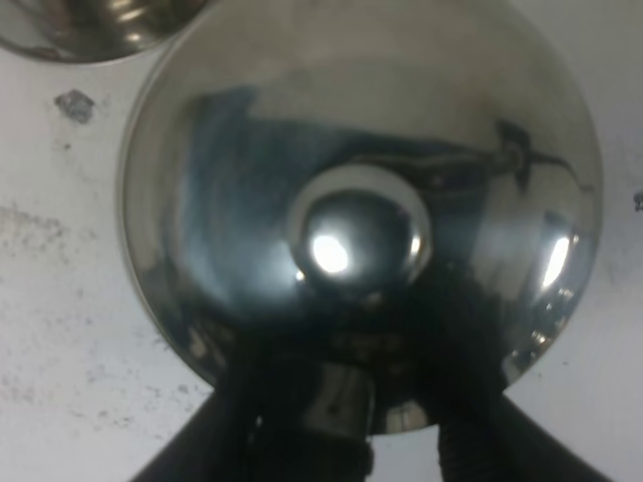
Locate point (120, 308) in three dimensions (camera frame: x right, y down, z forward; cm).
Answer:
(-6.2, 2.0, 18.8)

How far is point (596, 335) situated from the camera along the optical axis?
0.617 feet

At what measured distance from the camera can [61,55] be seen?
0.18 meters

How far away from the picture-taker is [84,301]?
0.19 m

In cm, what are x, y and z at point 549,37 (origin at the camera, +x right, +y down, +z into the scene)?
(6.5, -5.9, 17.9)

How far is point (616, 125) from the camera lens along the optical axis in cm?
18.1

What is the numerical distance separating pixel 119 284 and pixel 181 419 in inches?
1.81

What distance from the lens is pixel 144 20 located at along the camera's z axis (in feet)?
0.57

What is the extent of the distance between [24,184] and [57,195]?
10mm

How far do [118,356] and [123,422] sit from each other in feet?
0.07

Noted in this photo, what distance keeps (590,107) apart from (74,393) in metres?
0.18

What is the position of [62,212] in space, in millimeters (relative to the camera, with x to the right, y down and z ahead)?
(-79, -9, 186)

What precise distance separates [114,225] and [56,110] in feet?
0.12

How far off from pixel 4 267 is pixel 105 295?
0.104 feet

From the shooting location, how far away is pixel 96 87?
0.595 feet

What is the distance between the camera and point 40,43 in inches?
7.11

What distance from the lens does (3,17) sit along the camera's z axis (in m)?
0.18

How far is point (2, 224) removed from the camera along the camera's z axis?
7.34 inches
